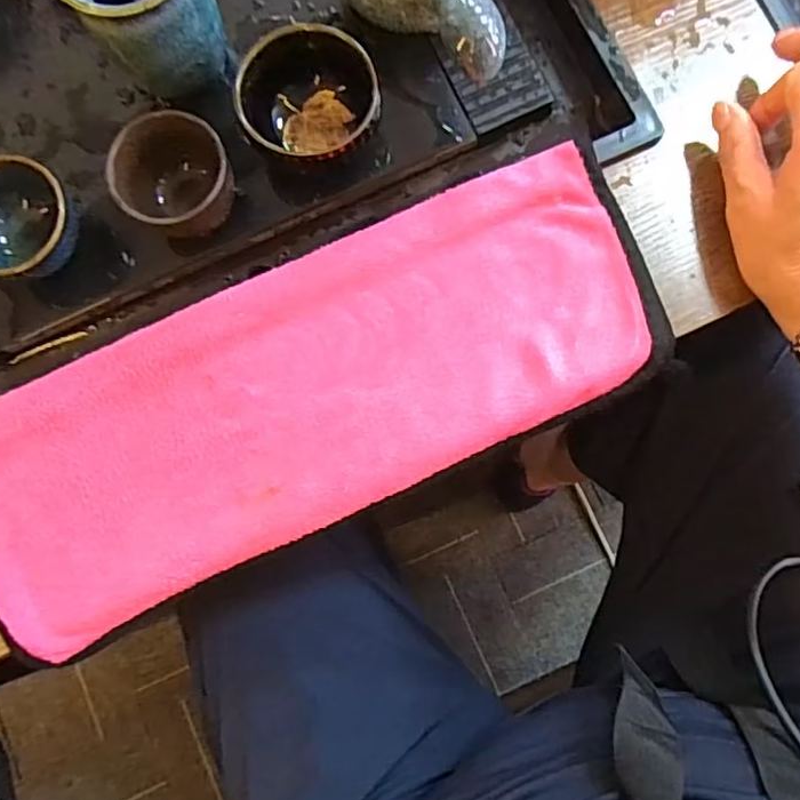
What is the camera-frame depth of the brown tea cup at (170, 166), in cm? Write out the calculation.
Edge pixels: (172, 109), (172, 239)
Actual size parallel to the image plane ≈ 7.0 cm
Size in pixels = 239 − 109 = 130 px
Focal length ≈ 650 px
Depth = focal length × actual size / size in pixels = 650 × 7.0 / 130 = 35.0 cm
